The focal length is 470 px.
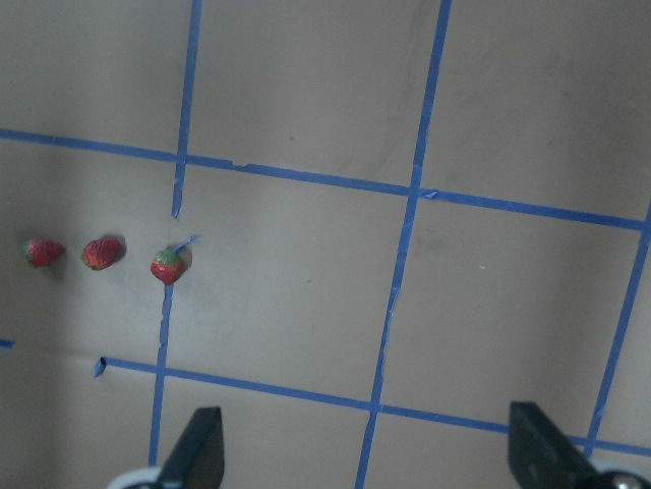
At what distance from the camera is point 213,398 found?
20.88 inches

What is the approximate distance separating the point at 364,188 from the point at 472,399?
25.6cm

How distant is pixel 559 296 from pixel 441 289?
0.12m

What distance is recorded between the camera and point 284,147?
48.6 cm

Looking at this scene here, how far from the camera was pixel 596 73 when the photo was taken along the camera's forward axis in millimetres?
454

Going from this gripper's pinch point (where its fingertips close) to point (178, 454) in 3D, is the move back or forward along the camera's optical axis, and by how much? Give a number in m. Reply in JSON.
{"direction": "back", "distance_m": 0.043}

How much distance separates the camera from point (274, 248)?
1.650 ft

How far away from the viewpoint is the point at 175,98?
19.14 inches

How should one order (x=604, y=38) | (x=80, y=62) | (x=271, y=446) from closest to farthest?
1. (x=604, y=38)
2. (x=80, y=62)
3. (x=271, y=446)

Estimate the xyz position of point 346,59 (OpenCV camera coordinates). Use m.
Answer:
(0.019, -0.186, 0.469)

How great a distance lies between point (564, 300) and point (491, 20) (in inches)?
11.36

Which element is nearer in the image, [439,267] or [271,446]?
[439,267]

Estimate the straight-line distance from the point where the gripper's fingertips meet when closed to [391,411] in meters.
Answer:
0.39

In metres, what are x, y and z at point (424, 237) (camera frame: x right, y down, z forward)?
(0.101, -0.009, 0.490)

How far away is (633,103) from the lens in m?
0.46

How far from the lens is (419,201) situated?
485mm

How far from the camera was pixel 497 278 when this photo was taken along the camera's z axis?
0.49 metres

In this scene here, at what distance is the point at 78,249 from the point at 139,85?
19.0 cm

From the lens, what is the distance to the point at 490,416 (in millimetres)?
513

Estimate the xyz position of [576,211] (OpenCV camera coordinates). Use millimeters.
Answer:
(251, -35, 475)

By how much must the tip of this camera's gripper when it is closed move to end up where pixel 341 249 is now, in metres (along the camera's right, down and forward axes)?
(0.003, -0.055, 0.337)

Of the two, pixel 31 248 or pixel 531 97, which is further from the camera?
pixel 31 248

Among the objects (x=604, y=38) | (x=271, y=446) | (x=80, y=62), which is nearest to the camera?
(x=604, y=38)

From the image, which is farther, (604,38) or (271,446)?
(271,446)

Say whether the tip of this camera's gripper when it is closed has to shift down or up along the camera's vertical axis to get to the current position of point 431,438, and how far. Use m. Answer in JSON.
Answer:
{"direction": "down", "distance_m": 0.155}

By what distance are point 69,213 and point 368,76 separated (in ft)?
1.15

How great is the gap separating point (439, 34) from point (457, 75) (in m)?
0.04
